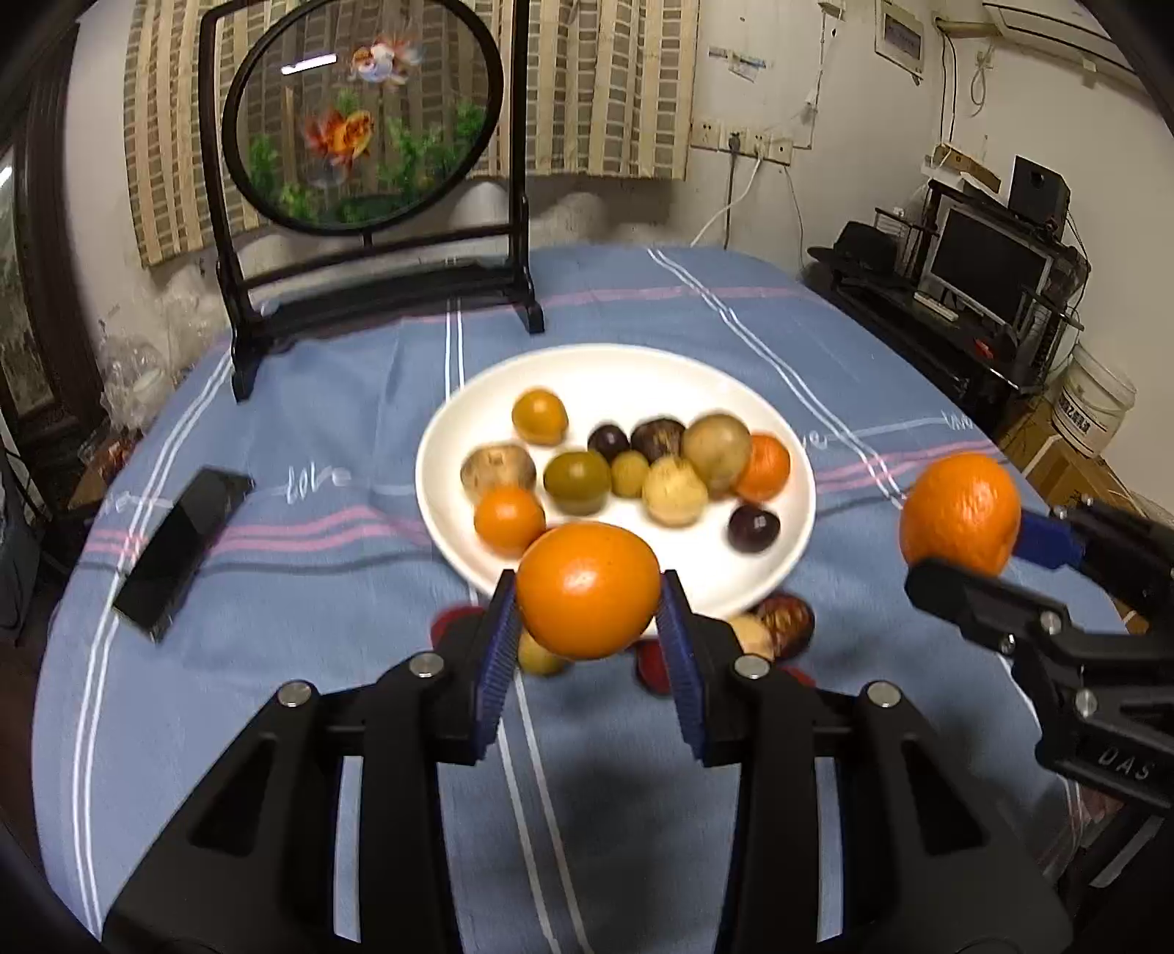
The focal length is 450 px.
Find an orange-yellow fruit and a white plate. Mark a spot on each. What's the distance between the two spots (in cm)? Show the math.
Orange-yellow fruit: at (588, 581), depth ≈ 9.8 cm
White plate: at (625, 385), depth ≈ 36.5 cm
Offset in the image plane ≈ 9.6 cm
Depth offset = 36.5 - 9.8 = 26.7 cm
Total distance = √(offset in the image plane² + depth offset²) = √(9.6² + 26.7²) = 28.4 cm
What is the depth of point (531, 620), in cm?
10.2
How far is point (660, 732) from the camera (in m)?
0.184
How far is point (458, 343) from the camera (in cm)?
44.5
